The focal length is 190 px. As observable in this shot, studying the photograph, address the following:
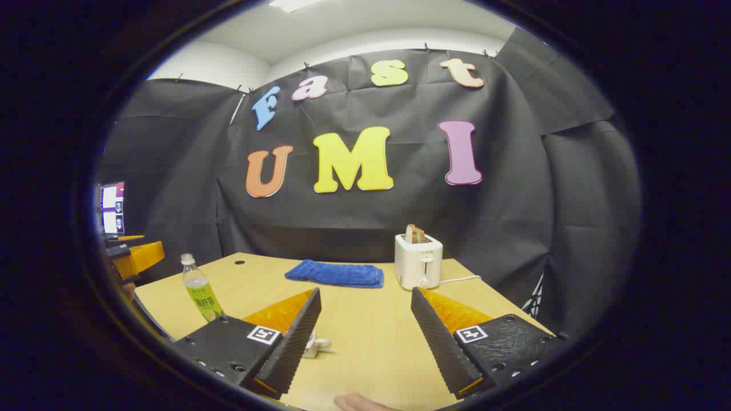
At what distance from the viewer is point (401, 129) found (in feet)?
2.273

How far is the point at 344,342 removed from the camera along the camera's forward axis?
10.62 inches

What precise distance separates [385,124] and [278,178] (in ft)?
1.899

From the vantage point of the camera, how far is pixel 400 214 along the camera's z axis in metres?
0.692

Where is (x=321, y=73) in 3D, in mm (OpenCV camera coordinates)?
(-287, -968, 825)

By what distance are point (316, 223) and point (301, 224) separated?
0.259 ft

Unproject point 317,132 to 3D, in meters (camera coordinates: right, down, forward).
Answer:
(-0.236, -0.422, 0.791)

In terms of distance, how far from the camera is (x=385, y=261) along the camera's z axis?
2.400 feet

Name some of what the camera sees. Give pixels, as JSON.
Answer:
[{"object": "bottle", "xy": [201, 291]}]

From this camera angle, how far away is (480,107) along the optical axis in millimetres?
562

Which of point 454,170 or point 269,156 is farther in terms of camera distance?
point 269,156

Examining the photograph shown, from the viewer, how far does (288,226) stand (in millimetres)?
794

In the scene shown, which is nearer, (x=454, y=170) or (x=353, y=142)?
(x=454, y=170)

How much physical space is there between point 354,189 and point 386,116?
15.76 inches

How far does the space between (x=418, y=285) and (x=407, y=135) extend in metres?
0.629

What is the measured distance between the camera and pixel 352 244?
2.439ft

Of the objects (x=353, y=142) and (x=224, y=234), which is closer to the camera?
(x=353, y=142)

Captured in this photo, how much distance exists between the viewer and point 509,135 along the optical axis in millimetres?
531
